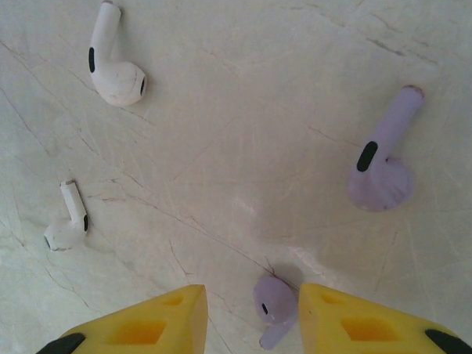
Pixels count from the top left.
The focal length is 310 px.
If the aim is to nudge the white earbud near (119, 81) so it ends up further from the pale purple earbud near (275, 301), should the gripper contact the white earbud near (119, 81) on its right or left side from the camera's perspective?
Options: left | right
=> right
Rotating the image by a full turn, which half holds the white earbud near (119, 81), left or right?
Options: right | left
=> left
Suppose the photo is turned upside down. Does the white earbud near (119, 81) end up nearer the bottom than the pale purple earbud near (275, 301)?
Options: yes | no
=> yes
